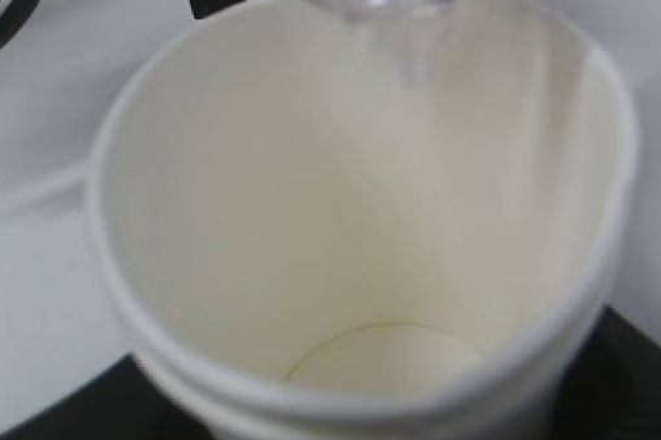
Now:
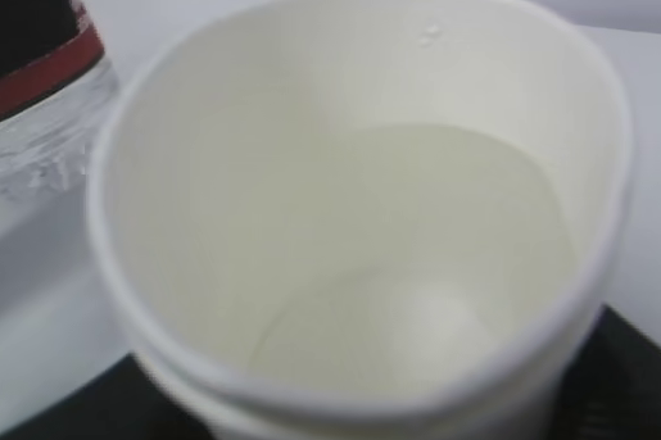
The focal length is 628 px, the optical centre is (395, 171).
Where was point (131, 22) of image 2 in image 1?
out of view
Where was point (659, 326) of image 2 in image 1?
out of view
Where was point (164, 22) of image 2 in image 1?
out of view
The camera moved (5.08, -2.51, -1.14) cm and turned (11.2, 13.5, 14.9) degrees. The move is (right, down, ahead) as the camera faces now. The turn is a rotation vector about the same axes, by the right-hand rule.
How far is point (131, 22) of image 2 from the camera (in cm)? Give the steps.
Same point in image 1: out of view, so can't triangulate
Depth by eye ≈ 52.5 cm
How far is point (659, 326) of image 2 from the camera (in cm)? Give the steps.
Same point in image 1: out of view, so can't triangulate
Depth by eye ≈ 19.7 cm
